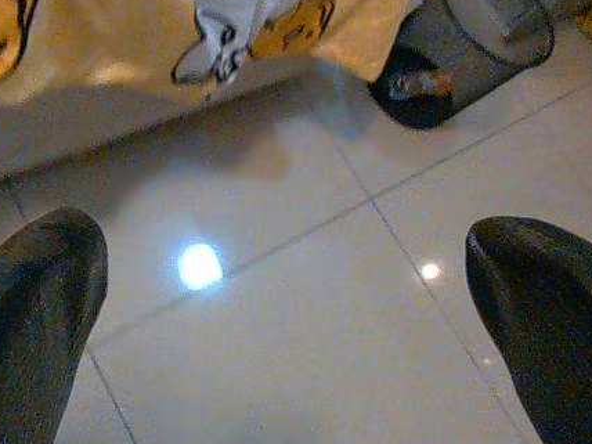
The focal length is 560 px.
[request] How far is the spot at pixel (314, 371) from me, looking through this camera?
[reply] roughly 84.4 centimetres
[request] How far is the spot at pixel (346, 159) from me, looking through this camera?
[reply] roughly 98.2 centimetres
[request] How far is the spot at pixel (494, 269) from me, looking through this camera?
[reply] roughly 9.7 centimetres
